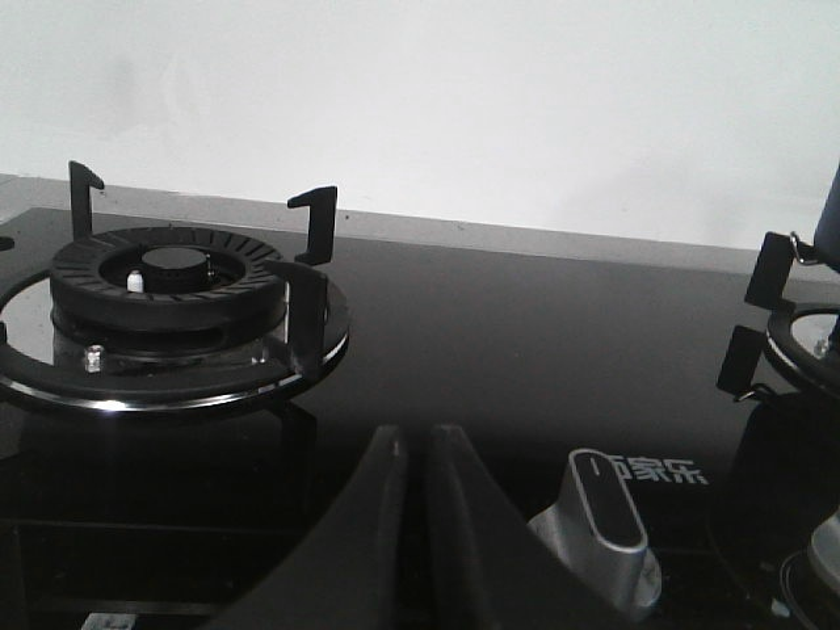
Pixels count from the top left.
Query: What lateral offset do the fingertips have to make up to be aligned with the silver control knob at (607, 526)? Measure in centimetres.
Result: 5.2 centimetres to the right.
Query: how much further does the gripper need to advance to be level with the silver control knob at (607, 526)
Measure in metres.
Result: 0.045 metres.
